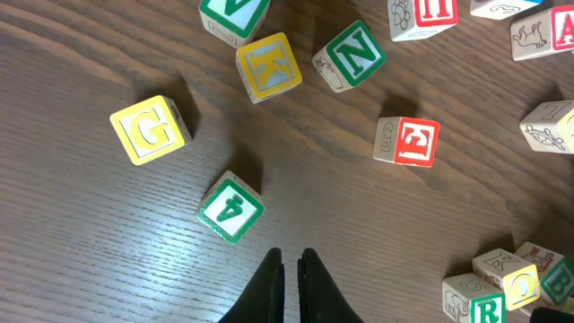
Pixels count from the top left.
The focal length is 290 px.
Query: In three-dimensional space, how far apart are the red-faced block at (x=407, y=135) and the green block at (x=355, y=53)?
A. 3.4 cm B. 6.1 cm C. 10.9 cm D. 19.6 cm
Result: B. 6.1 cm
Query: How broad is the green block at (x=355, y=53)?
A. 4.6 cm B. 2.9 cm
Result: B. 2.9 cm
Query: the depth at the red-faced block at (x=407, y=135)?
A. 154.5 cm B. 37.6 cm C. 18.5 cm D. 76.2 cm
Result: C. 18.5 cm
